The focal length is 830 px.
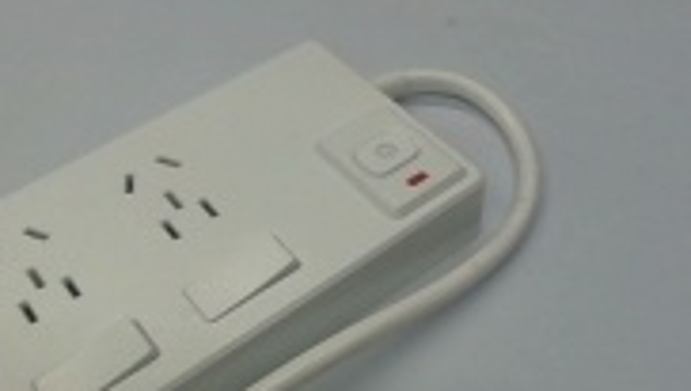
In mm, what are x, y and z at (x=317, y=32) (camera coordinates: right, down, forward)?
(-12, -64, 326)

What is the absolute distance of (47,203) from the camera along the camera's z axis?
0.783 ft

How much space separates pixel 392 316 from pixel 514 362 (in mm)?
37

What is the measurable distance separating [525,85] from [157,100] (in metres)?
0.134

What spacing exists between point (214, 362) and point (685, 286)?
0.454 ft

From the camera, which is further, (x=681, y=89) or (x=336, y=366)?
(x=681, y=89)

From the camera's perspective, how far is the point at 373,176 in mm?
239

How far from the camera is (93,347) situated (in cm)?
20.5

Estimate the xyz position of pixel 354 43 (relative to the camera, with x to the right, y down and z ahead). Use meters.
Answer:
(0.003, -0.058, 0.321)

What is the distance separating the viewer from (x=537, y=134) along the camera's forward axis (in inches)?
11.25

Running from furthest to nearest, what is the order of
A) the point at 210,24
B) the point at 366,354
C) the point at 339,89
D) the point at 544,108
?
the point at 210,24
the point at 544,108
the point at 339,89
the point at 366,354

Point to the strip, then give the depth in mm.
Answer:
(210, 237), 228 mm

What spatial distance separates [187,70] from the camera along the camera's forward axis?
1.029 ft

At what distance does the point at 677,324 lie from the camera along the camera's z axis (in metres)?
0.236

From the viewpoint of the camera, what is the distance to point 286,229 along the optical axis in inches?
9.05

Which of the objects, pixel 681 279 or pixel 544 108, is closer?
pixel 681 279

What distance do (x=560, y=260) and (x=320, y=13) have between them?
0.477ft

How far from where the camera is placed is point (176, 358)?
0.668 ft
